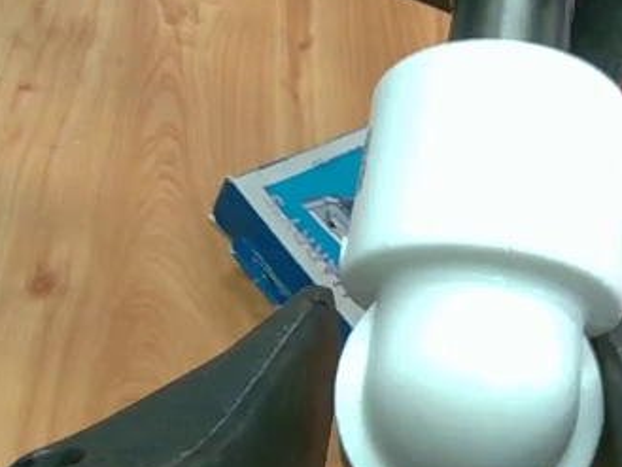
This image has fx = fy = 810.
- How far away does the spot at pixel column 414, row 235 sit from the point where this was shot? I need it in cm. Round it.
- about 10 cm
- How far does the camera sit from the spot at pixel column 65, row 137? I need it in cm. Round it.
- about 48 cm
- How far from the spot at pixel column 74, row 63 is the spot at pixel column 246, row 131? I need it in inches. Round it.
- about 4 in
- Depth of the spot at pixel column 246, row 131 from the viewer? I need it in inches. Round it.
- about 21 in
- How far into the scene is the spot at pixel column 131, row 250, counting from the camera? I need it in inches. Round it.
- about 18 in
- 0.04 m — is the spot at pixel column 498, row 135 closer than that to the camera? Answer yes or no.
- no
